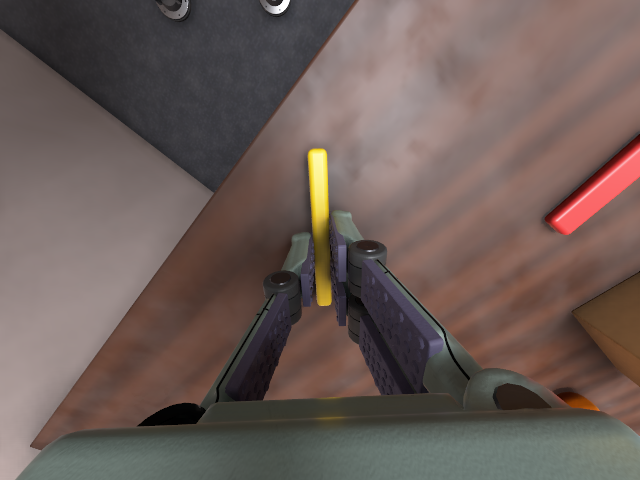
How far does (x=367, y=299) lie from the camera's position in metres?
0.081

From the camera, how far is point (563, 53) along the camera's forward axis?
0.357 feet

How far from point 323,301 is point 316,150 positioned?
0.094 metres

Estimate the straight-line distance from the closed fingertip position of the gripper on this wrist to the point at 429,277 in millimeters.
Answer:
83

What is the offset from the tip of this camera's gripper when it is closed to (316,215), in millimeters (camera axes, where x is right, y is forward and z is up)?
(-3, -3, 24)

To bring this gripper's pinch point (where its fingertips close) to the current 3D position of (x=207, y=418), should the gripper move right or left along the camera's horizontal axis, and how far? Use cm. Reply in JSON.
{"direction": "left", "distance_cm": 2.0}

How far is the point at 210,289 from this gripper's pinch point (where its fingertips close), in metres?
0.089

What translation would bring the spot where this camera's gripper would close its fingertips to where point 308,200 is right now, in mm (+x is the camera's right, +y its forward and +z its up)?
(-8, 7, 34)

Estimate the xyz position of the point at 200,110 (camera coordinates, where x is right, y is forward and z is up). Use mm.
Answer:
(-415, 793, 450)

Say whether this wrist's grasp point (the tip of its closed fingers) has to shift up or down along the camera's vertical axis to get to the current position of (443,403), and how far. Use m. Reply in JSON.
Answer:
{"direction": "down", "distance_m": 0.018}

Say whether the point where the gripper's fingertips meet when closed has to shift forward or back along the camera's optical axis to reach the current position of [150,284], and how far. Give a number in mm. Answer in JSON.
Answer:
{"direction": "forward", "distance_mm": 30}

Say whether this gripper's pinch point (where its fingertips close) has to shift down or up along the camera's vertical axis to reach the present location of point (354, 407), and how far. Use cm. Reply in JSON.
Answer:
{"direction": "down", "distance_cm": 1.8}

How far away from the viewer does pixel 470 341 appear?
18.8cm

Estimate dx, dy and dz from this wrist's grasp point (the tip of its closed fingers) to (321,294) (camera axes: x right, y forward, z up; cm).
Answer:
(0.0, 2.0, -2.6)

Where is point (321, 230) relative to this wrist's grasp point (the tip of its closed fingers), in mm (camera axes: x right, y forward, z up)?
(-1, 1, 15)

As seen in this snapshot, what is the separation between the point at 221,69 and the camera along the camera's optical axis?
0.746 meters

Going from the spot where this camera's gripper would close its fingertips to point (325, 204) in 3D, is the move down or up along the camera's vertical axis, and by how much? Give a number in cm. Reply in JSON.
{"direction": "up", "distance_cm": 2.9}

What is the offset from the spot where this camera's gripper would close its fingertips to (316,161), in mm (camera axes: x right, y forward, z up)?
(-3, -15, 50)
